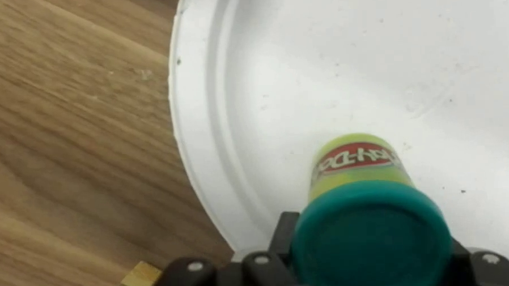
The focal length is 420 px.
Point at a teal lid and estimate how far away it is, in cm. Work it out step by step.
Position in the image: (373, 239)
Endpoints: (292, 246), (450, 246)
Size in pixels = 450 − 292 = 158 px
True size ≈ 5.0 cm
Distance = focal length × true size / size in pixels = 420 × 5.0 / 158 = 13.3 cm
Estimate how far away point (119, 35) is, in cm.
18.4
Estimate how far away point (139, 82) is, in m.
0.188
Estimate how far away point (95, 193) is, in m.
0.203
